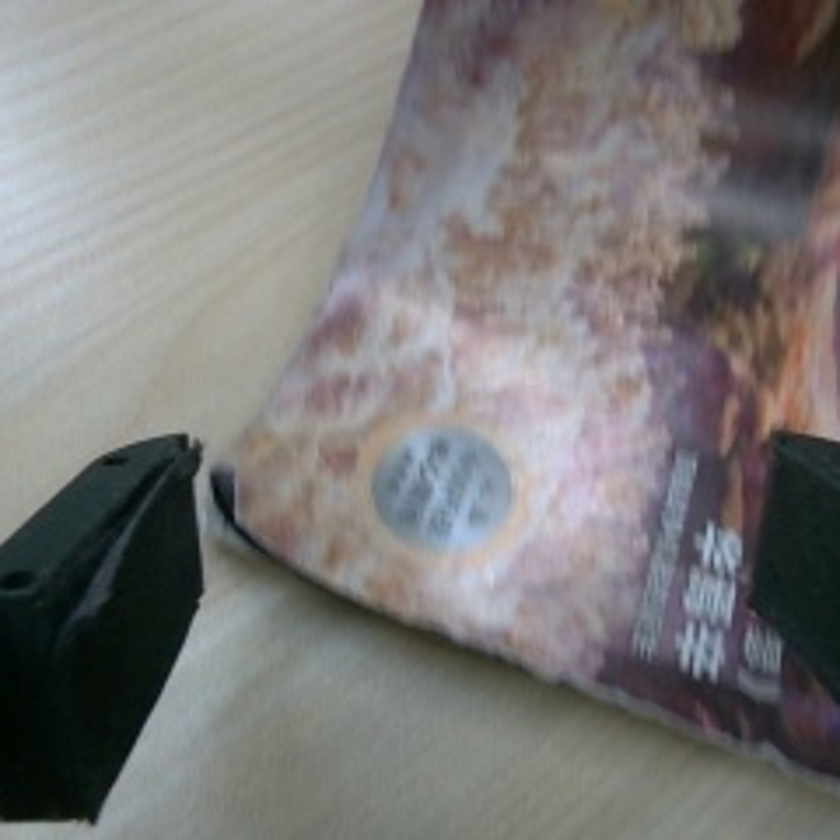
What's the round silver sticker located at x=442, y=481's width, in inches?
~0.9 in
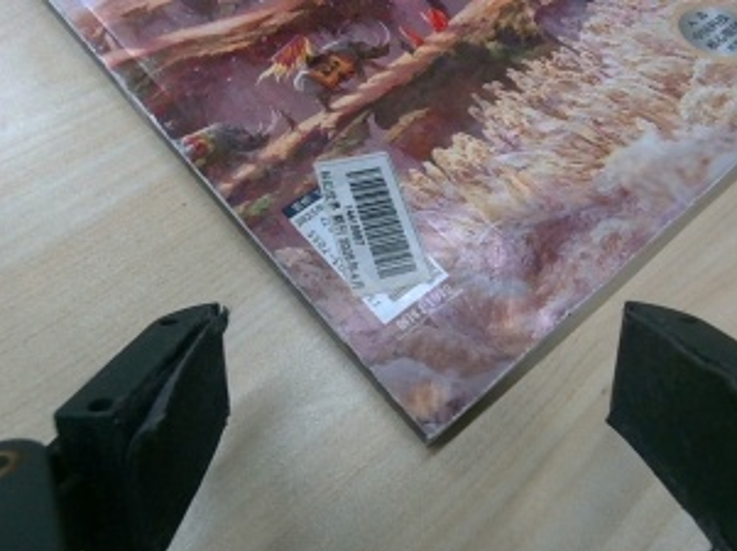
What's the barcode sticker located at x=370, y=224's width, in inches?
~0.7 in
